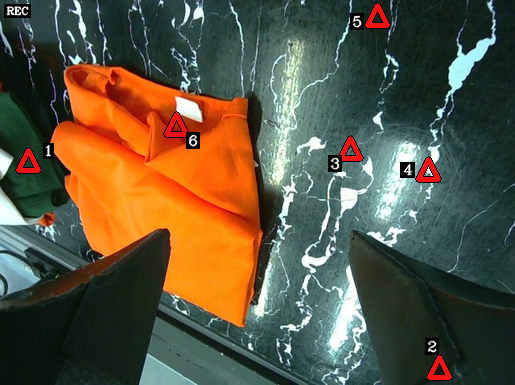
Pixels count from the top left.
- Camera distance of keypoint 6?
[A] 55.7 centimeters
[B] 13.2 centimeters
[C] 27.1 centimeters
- [C] 27.1 centimeters
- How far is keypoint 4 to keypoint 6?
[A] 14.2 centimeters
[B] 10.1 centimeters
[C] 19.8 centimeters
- [C] 19.8 centimeters
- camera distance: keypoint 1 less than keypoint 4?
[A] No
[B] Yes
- [A] No
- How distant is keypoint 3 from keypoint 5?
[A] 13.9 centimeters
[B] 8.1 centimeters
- [B] 8.1 centimeters
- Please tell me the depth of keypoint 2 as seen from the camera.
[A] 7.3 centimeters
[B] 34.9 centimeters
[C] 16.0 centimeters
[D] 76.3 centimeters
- [A] 7.3 centimeters
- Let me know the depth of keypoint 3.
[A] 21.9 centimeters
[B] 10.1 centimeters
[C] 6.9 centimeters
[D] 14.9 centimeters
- [A] 21.9 centimeters
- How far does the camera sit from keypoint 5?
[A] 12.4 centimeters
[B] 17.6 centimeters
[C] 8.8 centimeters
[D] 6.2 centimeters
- [B] 17.6 centimeters
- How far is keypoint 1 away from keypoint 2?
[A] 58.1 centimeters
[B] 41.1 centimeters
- [B] 41.1 centimeters
